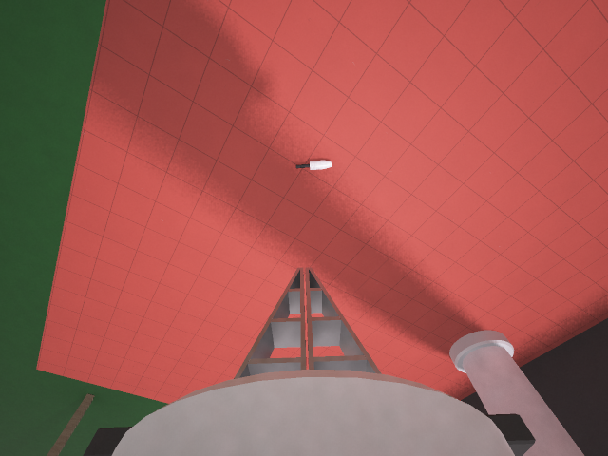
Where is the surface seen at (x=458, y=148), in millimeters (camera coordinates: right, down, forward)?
(154, -79, 259)

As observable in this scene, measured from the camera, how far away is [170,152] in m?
0.26

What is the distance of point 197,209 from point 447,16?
287 mm

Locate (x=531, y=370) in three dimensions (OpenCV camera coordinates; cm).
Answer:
(38.8, 24.2, 44.3)

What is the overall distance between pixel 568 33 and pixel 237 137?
29.2cm

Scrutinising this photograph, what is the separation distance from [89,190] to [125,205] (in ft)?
0.12

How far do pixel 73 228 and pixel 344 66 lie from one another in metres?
0.34

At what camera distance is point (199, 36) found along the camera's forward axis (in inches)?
8.23

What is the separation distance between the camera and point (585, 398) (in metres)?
0.38

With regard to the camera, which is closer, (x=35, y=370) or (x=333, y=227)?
(x=333, y=227)

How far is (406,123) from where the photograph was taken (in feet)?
0.81

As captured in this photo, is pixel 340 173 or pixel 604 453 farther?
pixel 604 453

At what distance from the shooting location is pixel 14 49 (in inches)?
33.25

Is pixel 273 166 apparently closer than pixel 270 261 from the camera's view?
Yes

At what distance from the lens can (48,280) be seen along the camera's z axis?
4.432 ft

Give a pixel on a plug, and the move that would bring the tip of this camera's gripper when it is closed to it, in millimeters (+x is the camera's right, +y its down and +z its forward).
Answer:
(316, 164), offset (12, -85, 135)

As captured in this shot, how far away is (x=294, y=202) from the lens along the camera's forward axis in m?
0.29

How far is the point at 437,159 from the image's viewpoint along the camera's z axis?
264mm
